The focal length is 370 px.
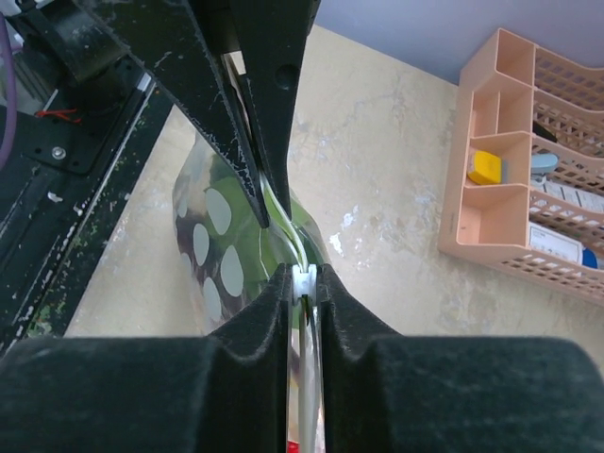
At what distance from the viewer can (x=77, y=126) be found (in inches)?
16.47

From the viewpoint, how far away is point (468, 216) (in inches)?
20.67

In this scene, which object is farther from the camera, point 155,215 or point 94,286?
point 155,215

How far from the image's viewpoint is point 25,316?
0.362 m

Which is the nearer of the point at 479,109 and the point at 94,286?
the point at 94,286

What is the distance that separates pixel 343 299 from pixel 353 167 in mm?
419

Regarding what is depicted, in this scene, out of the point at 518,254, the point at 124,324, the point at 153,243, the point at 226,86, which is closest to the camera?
the point at 226,86

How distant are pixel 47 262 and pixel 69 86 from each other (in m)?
0.186

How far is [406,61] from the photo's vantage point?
0.620 metres

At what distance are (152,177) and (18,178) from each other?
5.27 inches

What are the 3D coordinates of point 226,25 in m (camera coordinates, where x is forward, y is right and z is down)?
(0.099, -0.022, -0.055)

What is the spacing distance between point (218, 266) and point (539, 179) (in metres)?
0.506

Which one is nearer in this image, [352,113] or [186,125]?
[186,125]

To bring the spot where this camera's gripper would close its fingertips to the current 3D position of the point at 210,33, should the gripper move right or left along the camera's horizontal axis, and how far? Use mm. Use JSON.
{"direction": "left", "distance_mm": 25}

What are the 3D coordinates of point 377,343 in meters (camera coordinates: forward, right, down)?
(0.035, 0.006, 0.010)

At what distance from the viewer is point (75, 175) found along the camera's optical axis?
0.409 m

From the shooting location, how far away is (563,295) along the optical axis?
0.532 meters

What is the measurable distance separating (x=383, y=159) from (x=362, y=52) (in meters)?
0.183

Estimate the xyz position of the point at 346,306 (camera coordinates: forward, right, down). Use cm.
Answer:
(9.8, 1.0, 2.0)

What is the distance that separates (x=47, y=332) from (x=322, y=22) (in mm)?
572

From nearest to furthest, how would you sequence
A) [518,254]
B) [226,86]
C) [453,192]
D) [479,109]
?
[226,86] → [518,254] → [453,192] → [479,109]

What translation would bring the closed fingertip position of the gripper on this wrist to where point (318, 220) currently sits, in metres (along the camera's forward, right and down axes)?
(0.321, 0.014, -0.030)

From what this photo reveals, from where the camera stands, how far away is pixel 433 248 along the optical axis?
0.500 m

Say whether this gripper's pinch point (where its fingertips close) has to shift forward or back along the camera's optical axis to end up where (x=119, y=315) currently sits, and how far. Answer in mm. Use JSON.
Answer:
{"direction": "forward", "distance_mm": 235}

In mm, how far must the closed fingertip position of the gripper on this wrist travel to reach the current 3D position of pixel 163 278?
303

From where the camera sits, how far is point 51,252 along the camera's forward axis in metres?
0.384

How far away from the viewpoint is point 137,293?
1.297ft
